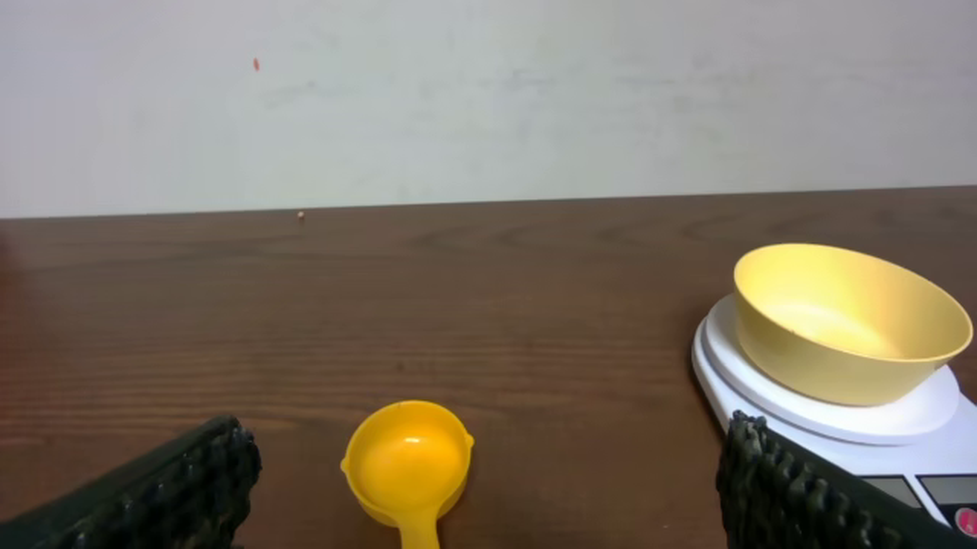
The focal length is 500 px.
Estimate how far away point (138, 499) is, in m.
0.068
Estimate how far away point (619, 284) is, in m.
0.449
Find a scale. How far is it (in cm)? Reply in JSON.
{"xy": [901, 443], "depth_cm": 26.5}
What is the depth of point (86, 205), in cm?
57.4
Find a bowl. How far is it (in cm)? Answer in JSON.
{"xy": [849, 327], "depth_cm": 32.3}
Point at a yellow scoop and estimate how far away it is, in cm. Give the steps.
Position in the image: (408, 452)
Endpoints: (350, 445), (460, 494)
Span in the image = √((460 − 350)² + (494 − 445)²) = 120 px
True span ≈ 6.4 cm
Depth = focal length × true span ÷ span in the image = 500 × 6.4 ÷ 120 = 26.7 cm
